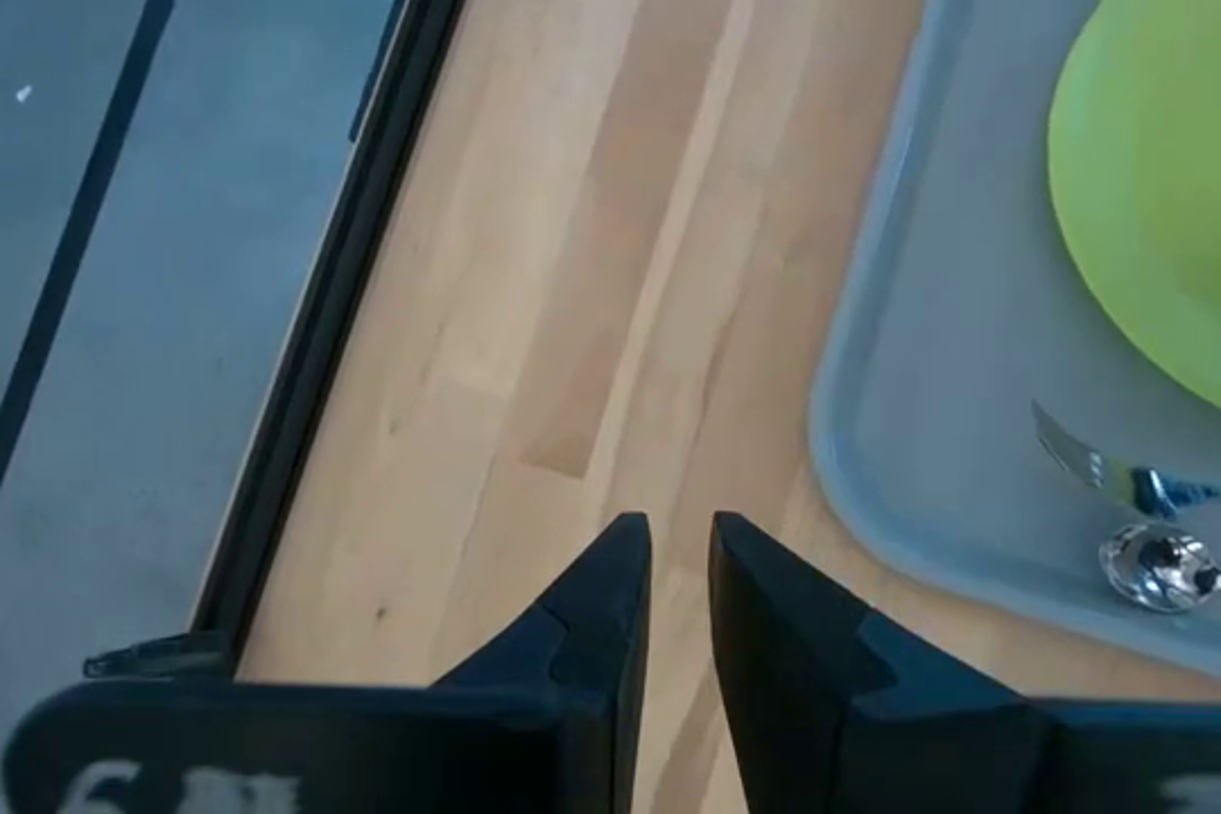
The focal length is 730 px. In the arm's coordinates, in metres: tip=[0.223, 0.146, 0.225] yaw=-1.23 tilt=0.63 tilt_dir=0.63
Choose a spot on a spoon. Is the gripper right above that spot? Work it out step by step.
Spoon: at (1163, 568)
Where the gripper would land: (734, 580)
Offset right in the picture: about 0.167 m
Offset up in the picture: about 0.002 m
Picture right, in the arm's axes = (cos(yaw), sin(yaw)) = (cos(-1.23), sin(-1.23)) = (0.334, -0.942)
Picture up, in the arm's axes = (-sin(yaw), cos(yaw)) = (0.942, 0.334)
Move = offset right * picture right + offset up * picture up = 0.167 * (0.334, -0.942) + 0.002 * (0.942, 0.334) = (0.058, -0.157) m
Goal = tip + move = (0.223, 0.146) + (0.058, -0.157) = (0.281, -0.011) m
Length of the move = sqrt(0.058^2 + (-0.157)^2) = 0.167 m
Lined up (within 0.02 m)? 0.167 >= 0.02, so no
